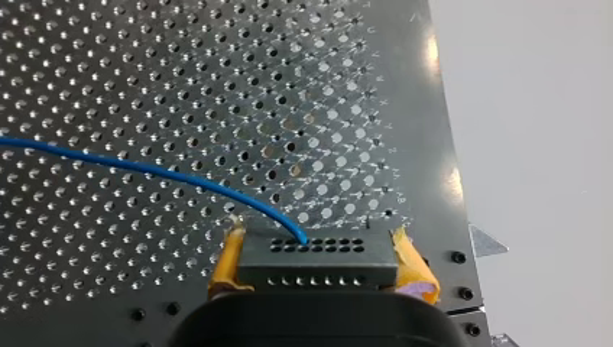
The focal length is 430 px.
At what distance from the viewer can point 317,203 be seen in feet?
1.188

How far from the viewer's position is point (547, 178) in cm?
37.0

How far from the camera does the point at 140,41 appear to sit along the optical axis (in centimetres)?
36.7

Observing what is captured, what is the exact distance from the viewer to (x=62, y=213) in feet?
1.231

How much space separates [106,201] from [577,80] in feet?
1.338

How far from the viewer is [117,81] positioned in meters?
0.369

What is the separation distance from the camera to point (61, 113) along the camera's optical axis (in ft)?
1.221

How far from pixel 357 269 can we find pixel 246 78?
28.9 cm

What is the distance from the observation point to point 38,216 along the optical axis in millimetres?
375

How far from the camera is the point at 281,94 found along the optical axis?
36.2cm

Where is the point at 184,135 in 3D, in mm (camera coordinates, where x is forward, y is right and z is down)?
(367, -104, -43)

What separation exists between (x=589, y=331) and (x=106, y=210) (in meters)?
0.425

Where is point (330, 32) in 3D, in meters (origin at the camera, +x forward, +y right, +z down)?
(0.359, 0.018, -0.126)

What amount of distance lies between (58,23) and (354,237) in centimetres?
37.3

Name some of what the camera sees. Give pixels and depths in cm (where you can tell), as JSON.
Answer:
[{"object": "perforated table", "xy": [145, 71], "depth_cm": 36.7}, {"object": "connector", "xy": [318, 262], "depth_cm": 10.3}, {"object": "blue cable", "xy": [145, 168]}]
